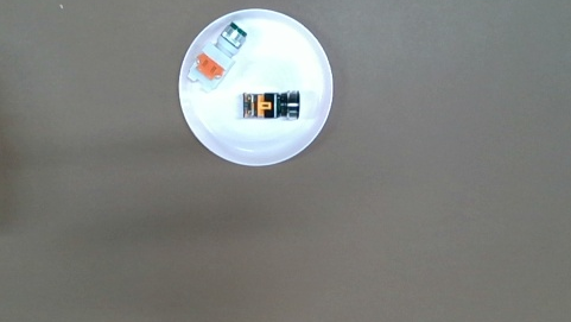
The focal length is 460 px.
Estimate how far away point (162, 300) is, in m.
0.63
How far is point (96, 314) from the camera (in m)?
0.64
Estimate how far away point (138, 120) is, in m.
0.58
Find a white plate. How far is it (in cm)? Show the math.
Location: (280, 58)
Edge pixels: (255, 10), (255, 165)
Size in pixels = 165 - 10 = 155 px
Physical size ≈ 18.4 cm
Depth = focal length * physical size / size in pixels = 460 * 18.4 / 155 = 54.6 cm
